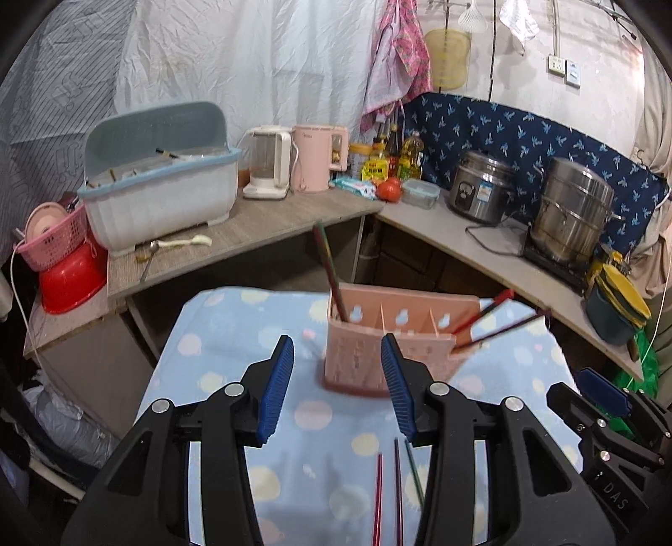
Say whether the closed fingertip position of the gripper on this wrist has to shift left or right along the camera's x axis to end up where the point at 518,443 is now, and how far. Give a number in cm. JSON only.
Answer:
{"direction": "right", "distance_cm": 5.1}

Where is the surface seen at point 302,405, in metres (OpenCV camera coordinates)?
(-0.045, 0.177, 0.312)

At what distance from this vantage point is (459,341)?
1.017 feet

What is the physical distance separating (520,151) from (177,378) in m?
1.372

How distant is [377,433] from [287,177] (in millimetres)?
714

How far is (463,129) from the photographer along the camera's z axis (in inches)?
39.46

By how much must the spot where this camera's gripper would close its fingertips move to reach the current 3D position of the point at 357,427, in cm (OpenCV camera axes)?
(2.8, 16.6, 16.2)

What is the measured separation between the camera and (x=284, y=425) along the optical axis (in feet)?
0.934

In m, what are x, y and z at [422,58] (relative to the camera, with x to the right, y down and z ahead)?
(0.439, -1.091, 0.918)

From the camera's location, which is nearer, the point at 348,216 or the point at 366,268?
the point at 348,216

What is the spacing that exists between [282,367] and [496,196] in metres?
0.996

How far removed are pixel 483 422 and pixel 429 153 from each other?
142.7 cm

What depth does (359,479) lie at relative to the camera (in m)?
0.232

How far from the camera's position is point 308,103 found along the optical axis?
87.5 cm

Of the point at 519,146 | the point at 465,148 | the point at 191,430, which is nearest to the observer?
the point at 191,430

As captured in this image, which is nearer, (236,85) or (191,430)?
(191,430)

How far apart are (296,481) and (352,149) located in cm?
109.5

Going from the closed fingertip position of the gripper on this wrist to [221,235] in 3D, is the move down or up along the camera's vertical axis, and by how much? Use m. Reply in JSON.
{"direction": "up", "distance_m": 0.121}

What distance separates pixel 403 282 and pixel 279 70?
95.5 cm

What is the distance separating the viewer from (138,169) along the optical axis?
1.641 feet

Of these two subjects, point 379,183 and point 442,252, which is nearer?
point 442,252

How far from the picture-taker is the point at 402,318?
0.320 meters

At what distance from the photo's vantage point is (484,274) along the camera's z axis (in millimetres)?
680

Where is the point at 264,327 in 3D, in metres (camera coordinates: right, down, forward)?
(-0.118, 0.090, 0.408)

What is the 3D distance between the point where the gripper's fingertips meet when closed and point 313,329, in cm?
29.4

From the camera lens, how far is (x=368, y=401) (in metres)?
0.325

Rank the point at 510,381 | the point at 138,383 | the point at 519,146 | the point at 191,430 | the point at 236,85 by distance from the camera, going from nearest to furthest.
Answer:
the point at 191,430 < the point at 510,381 < the point at 138,383 < the point at 236,85 < the point at 519,146
